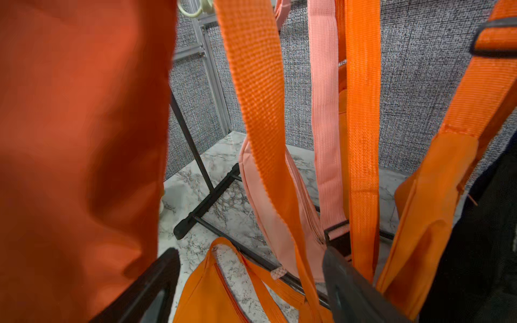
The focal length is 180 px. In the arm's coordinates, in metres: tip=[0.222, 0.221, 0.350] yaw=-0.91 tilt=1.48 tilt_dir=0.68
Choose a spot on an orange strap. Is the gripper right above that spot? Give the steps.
Orange strap: at (363, 11)
Going straight down, the gripper lands: below the picture
Offset right in the picture ≈ 0.114 m
Offset up in the picture ≈ 0.139 m
Picture right, in the arm's axes = (cos(yaw), sin(yaw)) = (cos(-0.91), sin(-0.91)) = (0.614, -0.790)
Picture up, in the arm's axes = (-sin(yaw), cos(yaw)) = (0.790, 0.614)
Move = offset right × picture right + offset up × picture up = 0.114 × (0.614, -0.790) + 0.139 × (0.790, 0.614) = (0.180, -0.005) m
Goal = tip + move = (0.222, 0.221) + (0.180, -0.005) = (0.402, 0.216) m
Length of the move = √(0.180² + (-0.005)²) = 0.180 m
Lined up (within 0.02 m)? 0.180 ≥ 0.02, so no
